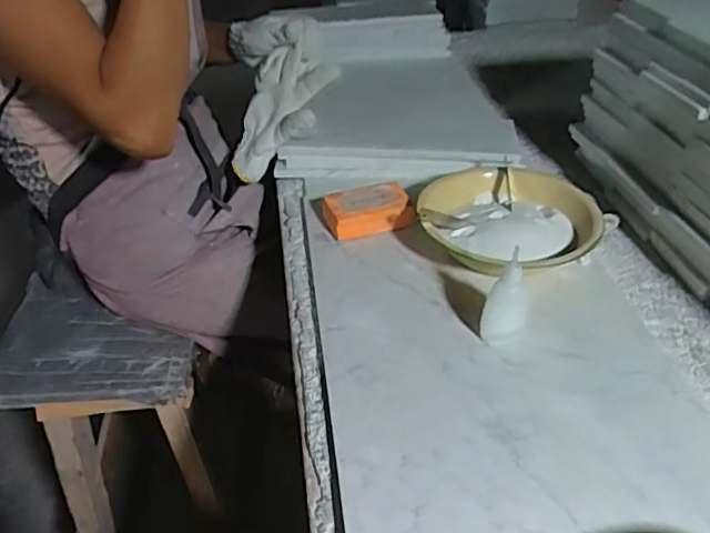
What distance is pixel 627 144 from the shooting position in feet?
2.342

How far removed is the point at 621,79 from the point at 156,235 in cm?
57.2

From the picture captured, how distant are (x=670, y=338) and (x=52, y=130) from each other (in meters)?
0.690

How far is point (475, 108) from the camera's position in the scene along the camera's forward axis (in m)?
0.933

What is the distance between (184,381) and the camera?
76.6 centimetres

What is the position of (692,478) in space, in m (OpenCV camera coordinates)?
(0.246, 0.154, 0.463)

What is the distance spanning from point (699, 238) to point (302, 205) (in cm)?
43.5

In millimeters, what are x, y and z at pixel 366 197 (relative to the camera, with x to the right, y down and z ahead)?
(13, -79, 726)

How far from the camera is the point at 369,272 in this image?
66.4 centimetres

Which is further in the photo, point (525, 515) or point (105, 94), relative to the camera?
point (105, 94)

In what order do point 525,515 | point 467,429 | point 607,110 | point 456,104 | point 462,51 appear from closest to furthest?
point 525,515
point 467,429
point 607,110
point 456,104
point 462,51

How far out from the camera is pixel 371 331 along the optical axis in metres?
0.584

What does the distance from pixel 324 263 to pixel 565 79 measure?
0.616 meters

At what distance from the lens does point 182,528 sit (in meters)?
1.323

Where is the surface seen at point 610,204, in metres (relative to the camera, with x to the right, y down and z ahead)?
(0.303, -0.073, 0.754)

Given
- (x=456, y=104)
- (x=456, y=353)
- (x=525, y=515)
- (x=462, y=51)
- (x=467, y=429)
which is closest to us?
(x=525, y=515)

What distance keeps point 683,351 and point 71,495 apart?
86.4cm

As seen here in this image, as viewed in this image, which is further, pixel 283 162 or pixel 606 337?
pixel 283 162

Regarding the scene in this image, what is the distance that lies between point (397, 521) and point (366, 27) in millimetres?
851

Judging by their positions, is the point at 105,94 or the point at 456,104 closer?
the point at 105,94

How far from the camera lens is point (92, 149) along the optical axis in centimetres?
71.3

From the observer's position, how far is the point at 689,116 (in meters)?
0.608

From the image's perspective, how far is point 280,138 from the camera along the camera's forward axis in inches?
30.64
